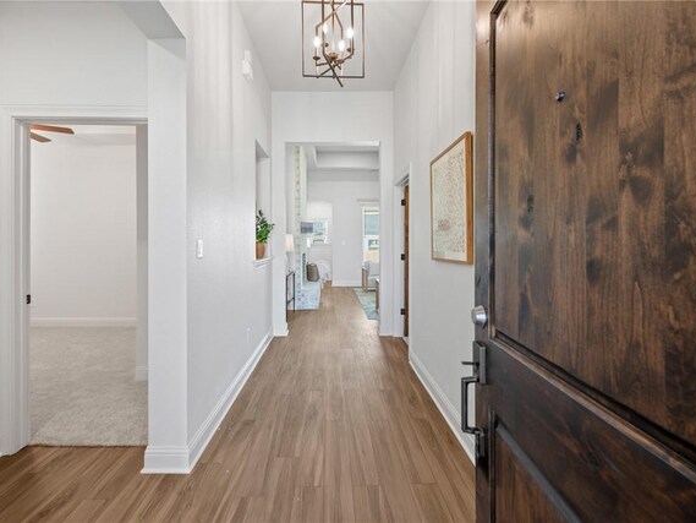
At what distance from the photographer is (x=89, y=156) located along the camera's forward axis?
221 inches

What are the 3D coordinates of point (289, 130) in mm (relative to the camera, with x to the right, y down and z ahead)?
(-766, -1688, 4885)

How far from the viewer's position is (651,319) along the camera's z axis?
19.8 inches

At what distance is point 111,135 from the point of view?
5523mm

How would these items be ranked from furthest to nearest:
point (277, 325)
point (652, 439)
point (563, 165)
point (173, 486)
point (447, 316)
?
1. point (277, 325)
2. point (447, 316)
3. point (173, 486)
4. point (563, 165)
5. point (652, 439)

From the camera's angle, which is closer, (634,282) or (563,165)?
(634,282)

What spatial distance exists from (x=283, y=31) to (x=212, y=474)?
3618mm

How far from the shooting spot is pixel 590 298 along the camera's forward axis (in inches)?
24.0

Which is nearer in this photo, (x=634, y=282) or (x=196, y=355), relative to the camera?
(x=634, y=282)

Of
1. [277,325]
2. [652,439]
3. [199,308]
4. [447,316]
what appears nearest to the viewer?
[652,439]

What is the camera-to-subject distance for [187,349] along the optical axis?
1.98m

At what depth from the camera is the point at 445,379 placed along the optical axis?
268cm

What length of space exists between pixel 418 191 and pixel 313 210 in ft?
24.3

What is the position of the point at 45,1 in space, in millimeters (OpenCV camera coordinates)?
(-1757, -1505, 2134)

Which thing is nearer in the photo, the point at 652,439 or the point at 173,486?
the point at 652,439

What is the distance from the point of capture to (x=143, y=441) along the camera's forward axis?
7.50 ft

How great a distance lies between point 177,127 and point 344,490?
2001 millimetres

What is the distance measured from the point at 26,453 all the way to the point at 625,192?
119 inches

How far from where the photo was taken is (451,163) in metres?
2.50

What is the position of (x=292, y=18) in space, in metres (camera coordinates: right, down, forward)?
(-0.49, -2.14, 3.35)

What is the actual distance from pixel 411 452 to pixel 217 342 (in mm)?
1408

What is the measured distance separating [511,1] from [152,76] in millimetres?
1786

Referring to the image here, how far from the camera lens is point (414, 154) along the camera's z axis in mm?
3742
